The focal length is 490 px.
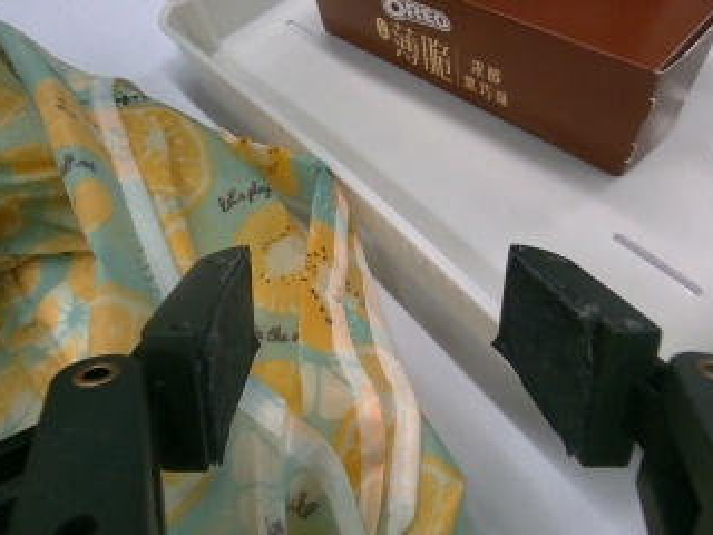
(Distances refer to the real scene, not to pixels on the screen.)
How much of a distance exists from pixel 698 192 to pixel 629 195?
2.5cm

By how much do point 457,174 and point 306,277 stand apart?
0.099 metres

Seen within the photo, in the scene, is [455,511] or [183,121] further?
[183,121]

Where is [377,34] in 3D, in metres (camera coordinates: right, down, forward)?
(0.011, -0.121, 0.250)

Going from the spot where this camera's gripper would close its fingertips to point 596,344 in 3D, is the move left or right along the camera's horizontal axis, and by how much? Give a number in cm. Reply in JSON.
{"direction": "right", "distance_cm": 2.9}

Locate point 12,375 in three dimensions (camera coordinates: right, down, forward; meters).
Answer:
(-0.152, 0.048, 0.211)

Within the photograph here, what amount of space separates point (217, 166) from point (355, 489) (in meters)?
0.126

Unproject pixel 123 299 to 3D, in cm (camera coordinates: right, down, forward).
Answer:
(-5.1, 0.7, 10.4)

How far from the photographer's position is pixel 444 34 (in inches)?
8.31

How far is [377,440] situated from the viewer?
0.131 meters

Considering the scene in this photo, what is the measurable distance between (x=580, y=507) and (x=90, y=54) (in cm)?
38.4

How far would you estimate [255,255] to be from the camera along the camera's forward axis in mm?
180

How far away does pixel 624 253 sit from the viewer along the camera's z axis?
185 mm

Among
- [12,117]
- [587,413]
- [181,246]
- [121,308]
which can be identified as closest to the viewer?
[587,413]

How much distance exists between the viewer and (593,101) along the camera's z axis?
18.1cm

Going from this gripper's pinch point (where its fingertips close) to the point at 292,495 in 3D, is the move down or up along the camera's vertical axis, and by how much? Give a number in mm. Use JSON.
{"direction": "down", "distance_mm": 48}

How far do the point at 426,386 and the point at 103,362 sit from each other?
12.6 cm

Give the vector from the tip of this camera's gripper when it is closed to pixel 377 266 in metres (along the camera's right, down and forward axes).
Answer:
(0.001, -0.007, 0.089)

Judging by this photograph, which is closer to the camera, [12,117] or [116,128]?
[116,128]

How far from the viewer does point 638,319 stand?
0.073 m

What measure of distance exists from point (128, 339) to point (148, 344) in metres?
0.023

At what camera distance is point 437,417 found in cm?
17.0

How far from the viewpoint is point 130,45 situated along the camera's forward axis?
1.077 feet

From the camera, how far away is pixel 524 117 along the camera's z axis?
8.41 inches

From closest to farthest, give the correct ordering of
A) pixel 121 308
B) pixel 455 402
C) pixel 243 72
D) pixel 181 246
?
pixel 121 308, pixel 181 246, pixel 455 402, pixel 243 72

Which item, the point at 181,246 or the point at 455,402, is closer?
the point at 181,246

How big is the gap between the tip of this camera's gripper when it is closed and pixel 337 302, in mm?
48
